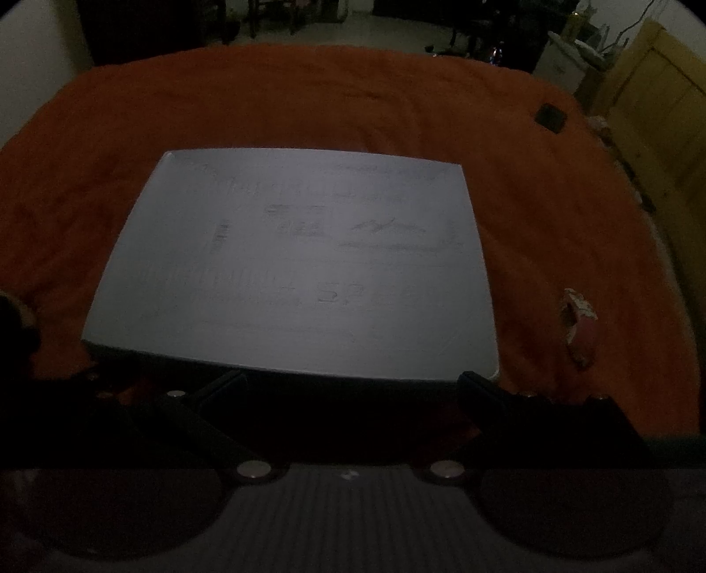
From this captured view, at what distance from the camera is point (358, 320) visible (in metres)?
0.161

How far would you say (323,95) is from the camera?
37.0 cm

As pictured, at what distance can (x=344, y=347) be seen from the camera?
154mm

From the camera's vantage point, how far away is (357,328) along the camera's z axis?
0.523 feet

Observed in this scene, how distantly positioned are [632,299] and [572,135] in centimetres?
30.0

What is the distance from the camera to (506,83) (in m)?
0.453

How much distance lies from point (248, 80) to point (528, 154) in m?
0.405

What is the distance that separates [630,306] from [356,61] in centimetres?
51.9

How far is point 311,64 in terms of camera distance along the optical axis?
1.372 ft

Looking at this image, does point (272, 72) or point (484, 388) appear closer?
point (484, 388)

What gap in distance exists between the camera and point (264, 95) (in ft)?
1.203

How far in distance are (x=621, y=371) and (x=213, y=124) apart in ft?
1.676

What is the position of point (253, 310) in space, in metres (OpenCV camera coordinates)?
(-0.053, 0.005, 0.159)

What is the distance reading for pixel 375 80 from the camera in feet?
1.311

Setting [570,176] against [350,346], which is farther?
[570,176]

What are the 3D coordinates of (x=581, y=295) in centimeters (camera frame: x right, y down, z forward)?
(20.0, -0.4, 24.5)

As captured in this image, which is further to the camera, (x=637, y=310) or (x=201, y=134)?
(x=201, y=134)
